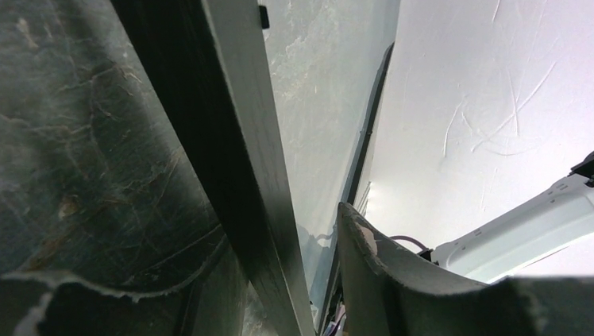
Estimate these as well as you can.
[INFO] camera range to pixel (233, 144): 2.8 inches.
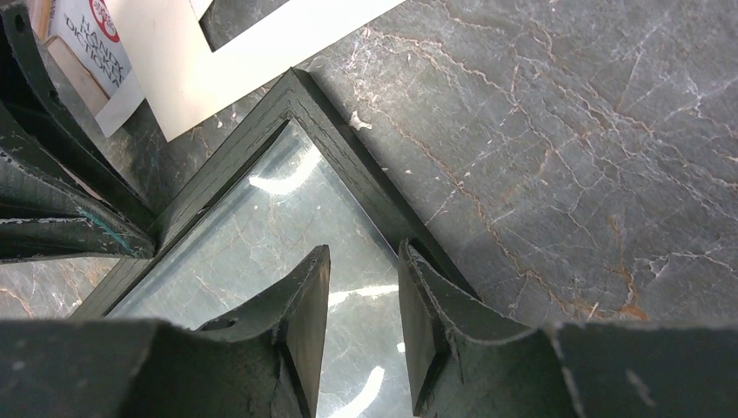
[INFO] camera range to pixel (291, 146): 7.0 inches.
